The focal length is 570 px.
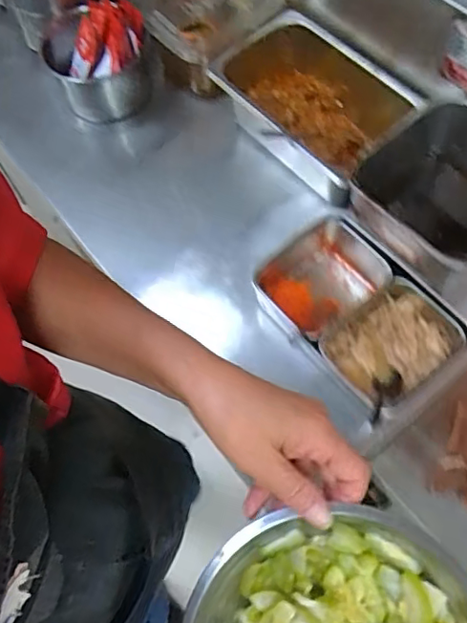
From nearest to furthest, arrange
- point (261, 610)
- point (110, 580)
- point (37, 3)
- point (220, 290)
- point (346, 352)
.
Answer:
point (261, 610)
point (110, 580)
point (346, 352)
point (220, 290)
point (37, 3)

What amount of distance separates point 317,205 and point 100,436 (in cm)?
40.5

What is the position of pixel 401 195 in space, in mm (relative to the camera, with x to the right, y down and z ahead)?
(225, -156, 779)

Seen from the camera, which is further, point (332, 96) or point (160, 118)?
point (160, 118)

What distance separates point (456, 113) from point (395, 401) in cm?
33.2

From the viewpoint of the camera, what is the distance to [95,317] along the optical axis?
0.391m

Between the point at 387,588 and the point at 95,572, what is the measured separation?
231mm

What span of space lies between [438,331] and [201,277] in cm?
29.5

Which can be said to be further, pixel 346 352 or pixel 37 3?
pixel 37 3

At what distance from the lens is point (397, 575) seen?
1.179ft

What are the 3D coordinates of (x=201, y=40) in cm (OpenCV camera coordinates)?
(-4.3, -36.3, 77.4)

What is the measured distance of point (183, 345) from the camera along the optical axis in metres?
0.376

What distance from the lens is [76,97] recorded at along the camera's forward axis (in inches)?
33.22

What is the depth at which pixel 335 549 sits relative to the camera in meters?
0.364

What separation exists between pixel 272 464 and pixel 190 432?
1.046 m

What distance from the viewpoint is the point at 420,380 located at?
631 mm

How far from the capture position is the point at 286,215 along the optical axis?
0.737m

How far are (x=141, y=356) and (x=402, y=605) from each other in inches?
8.85

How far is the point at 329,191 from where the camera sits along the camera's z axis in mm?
743

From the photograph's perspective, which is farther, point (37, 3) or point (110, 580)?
point (37, 3)

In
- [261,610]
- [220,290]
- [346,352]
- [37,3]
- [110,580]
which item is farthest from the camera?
[37,3]

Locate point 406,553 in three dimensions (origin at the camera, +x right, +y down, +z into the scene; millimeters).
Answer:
(106, 149, 355)

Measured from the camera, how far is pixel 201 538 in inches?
51.07
